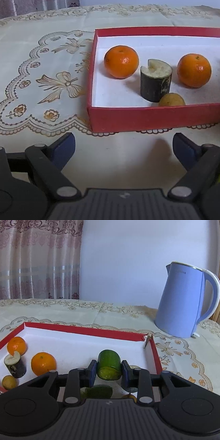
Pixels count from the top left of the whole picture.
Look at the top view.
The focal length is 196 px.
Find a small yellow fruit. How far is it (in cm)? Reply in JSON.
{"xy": [172, 100], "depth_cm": 18.1}
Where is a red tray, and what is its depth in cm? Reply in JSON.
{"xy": [182, 117], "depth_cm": 17.3}
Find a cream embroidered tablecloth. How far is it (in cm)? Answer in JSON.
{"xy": [12, 69], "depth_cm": 27.6}
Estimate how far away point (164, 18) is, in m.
0.46
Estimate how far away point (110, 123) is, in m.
0.17
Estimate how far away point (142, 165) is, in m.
0.15
